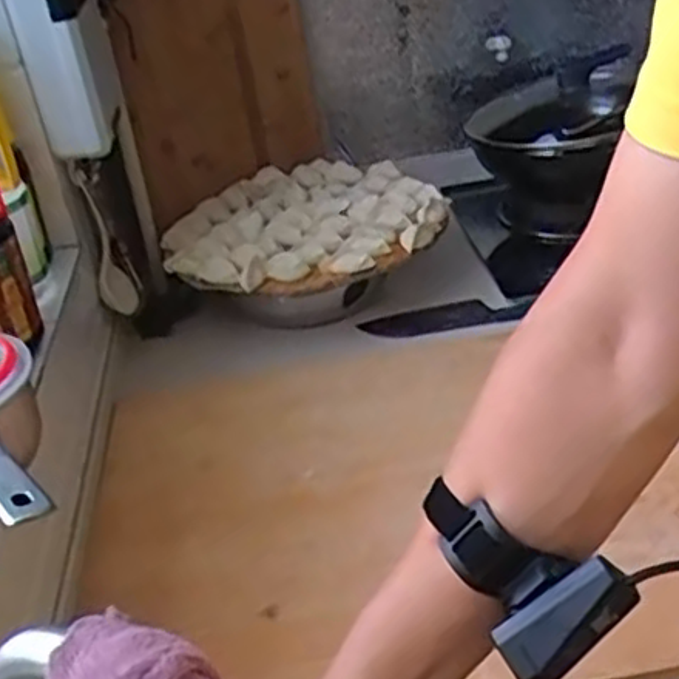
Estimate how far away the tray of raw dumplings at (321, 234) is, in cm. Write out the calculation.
Opposite edges: (160, 247), (446, 199)
Actual size ~ 40.6 cm
Apparent size = sqrt((446 - 160)**2 + (247 - 199)**2) = 290 px
Focal length ~ 880 px
Depth = focal length * actual size / apparent size = 880 * 40.6 / 290 = 123.2 cm
